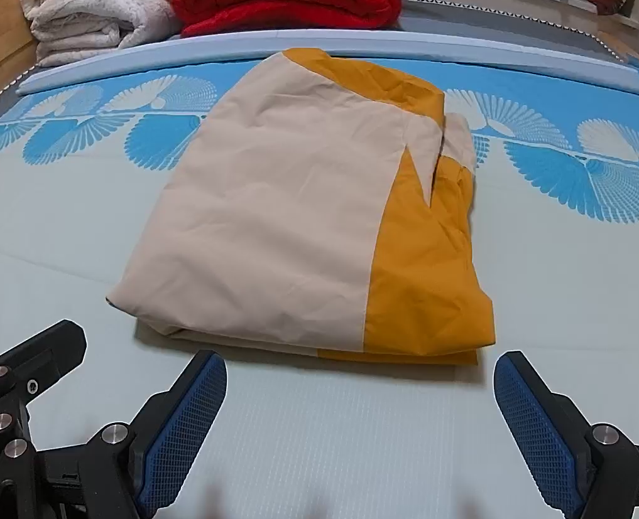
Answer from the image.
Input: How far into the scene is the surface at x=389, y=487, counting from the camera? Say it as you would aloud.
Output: Twenty-three centimetres.
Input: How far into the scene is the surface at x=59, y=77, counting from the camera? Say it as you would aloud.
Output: Seventy-eight centimetres.
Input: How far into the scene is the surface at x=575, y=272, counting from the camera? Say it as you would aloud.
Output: Thirty-four centimetres.
